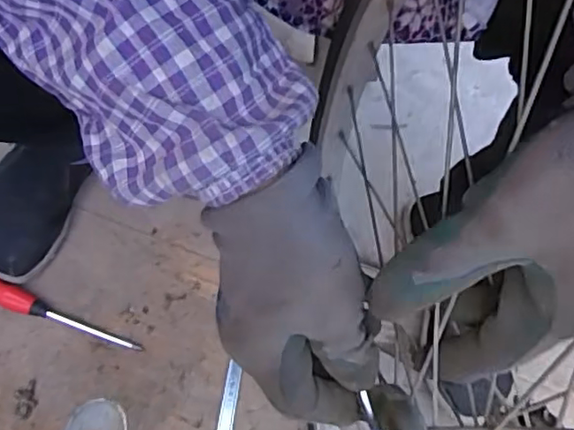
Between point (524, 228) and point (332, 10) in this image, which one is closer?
point (524, 228)

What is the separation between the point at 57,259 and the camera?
654mm

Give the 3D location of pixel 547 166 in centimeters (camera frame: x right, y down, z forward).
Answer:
(9.7, -1.8, 24.3)

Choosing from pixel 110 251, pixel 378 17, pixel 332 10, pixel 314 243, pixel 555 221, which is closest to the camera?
pixel 555 221

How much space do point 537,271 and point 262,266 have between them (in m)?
0.11

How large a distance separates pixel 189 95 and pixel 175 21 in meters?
0.03

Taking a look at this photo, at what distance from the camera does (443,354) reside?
31.1 cm

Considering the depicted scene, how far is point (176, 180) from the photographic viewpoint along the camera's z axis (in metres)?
0.25

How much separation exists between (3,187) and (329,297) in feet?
1.65

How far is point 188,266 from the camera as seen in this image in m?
0.68

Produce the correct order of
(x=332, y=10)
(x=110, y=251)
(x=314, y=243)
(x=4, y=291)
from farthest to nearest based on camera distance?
1. (x=110, y=251)
2. (x=4, y=291)
3. (x=332, y=10)
4. (x=314, y=243)

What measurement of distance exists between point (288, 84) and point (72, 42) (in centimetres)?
10.5

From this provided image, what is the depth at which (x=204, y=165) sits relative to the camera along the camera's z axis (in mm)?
247

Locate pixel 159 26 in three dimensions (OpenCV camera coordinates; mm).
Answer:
(-54, -79, 240)

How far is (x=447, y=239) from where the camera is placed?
25.6cm

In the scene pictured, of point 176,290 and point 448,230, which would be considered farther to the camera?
point 176,290

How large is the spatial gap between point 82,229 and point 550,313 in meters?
0.54

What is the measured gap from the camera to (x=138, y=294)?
2.176 feet

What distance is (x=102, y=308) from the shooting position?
65.0cm

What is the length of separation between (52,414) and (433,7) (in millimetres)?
541

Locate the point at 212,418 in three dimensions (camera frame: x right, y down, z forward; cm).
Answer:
(-8.3, 22.4, 63.3)

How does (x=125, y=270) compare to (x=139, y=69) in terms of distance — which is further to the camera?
(x=125, y=270)

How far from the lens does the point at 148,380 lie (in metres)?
0.64
